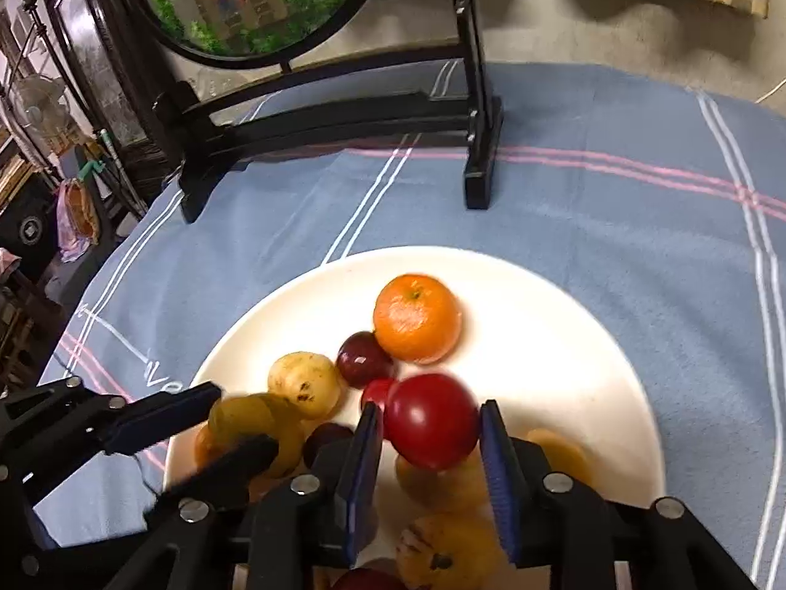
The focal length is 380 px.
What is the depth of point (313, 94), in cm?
45.2
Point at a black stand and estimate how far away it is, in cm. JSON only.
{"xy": [339, 122], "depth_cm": 31.7}
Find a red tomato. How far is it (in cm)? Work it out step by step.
Position in the image: (430, 418)
Edge pixels: (426, 373), (437, 471)
Span in the image = √((437 − 426)² + (471 − 373)²) = 99 px
Physical span ≈ 2.9 cm
Depth = focal length × physical span ÷ span in the image = 380 × 2.9 ÷ 99 = 11.1 cm
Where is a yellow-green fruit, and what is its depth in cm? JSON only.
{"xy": [252, 418], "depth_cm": 13.7}
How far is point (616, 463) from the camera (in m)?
0.140
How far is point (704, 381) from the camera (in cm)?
15.9
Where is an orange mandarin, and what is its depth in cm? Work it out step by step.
Position in the image: (415, 318)
Edge pixels: (373, 310), (463, 328)
Span in the image = √((463 − 373)² + (328 − 310)²) = 92 px
Physical span ≈ 4.6 cm
Depth = focal length × physical span ÷ span in the image = 380 × 4.6 ÷ 92 = 19.0 cm
